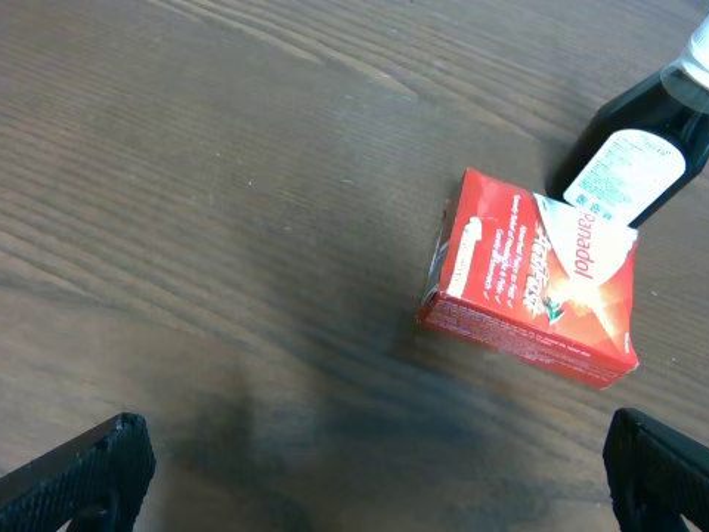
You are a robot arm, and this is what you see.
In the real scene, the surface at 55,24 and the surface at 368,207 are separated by 21 cm, point to point.
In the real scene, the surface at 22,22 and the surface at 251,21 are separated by 12 cm, point to point.
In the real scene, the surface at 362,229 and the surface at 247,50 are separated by 14 cm, point to point.
